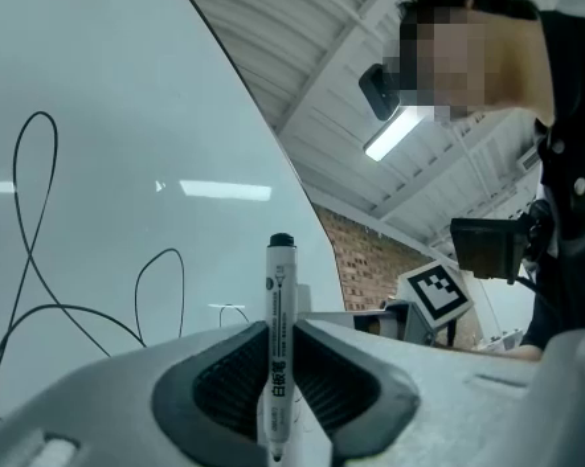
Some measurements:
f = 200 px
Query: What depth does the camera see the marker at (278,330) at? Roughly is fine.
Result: about 10cm
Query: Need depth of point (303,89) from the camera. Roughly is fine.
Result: about 139cm
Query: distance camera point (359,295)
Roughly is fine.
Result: about 164cm
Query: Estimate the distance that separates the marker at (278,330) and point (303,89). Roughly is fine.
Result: about 177cm
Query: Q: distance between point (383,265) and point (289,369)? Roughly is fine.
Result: about 233cm
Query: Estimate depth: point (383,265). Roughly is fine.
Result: about 217cm
